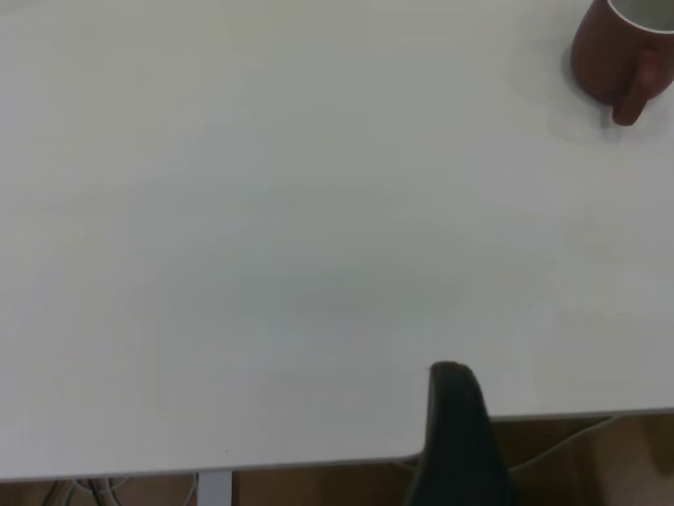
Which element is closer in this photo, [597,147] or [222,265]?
[222,265]

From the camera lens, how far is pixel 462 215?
53.3 centimetres

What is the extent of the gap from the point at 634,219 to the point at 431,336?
0.20 meters

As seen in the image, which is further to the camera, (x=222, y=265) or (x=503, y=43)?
(x=503, y=43)

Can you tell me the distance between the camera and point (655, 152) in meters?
0.56

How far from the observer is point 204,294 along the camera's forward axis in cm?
50.3

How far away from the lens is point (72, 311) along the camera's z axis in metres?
0.50

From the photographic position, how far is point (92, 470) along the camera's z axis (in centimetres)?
44.9

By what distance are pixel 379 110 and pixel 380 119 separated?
0.035ft

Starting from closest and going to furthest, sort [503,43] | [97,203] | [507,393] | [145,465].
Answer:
[507,393] → [145,465] → [97,203] → [503,43]

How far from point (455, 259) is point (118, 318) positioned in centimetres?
26.6

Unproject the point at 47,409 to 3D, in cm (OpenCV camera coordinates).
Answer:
(-21.2, 10.7, 46.6)

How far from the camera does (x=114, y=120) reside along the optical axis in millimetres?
575

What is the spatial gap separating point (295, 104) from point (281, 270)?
0.16m

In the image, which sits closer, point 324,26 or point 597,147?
point 597,147

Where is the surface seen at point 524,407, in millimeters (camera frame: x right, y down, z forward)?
(30, 24, 106)

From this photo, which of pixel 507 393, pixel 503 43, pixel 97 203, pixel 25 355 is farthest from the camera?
pixel 503 43

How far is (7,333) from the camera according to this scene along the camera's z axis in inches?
19.30

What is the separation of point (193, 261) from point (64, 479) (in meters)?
0.18

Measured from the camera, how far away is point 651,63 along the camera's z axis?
515 mm

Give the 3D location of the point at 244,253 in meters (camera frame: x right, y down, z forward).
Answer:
(-0.080, -0.006, 0.519)

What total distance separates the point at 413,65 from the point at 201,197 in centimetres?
23.2

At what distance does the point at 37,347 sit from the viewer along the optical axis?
19.12 inches
